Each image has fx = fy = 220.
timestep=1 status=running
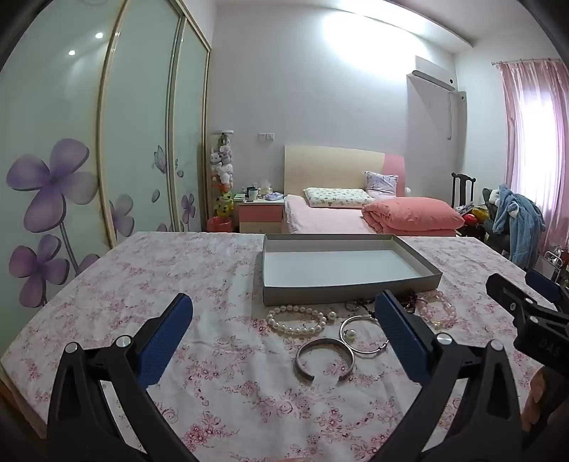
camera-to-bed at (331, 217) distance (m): 1.78
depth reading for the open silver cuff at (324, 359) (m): 0.22
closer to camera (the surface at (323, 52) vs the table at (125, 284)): table at (125, 284)
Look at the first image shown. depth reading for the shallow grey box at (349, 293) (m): 0.32
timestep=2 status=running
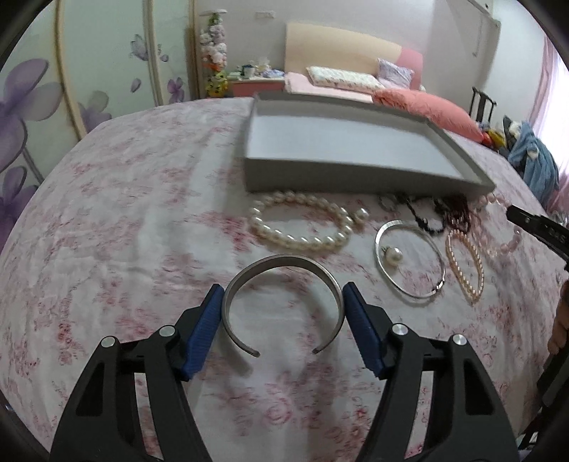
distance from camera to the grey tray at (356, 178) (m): 0.18
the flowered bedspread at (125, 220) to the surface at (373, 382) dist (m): 0.23
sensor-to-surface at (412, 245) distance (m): 0.16
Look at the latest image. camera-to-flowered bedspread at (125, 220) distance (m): 0.16
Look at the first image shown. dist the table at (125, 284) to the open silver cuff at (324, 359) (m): 0.36
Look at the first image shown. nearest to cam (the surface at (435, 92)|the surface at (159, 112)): surface at (159, 112)
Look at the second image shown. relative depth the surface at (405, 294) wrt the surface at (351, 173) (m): -0.04
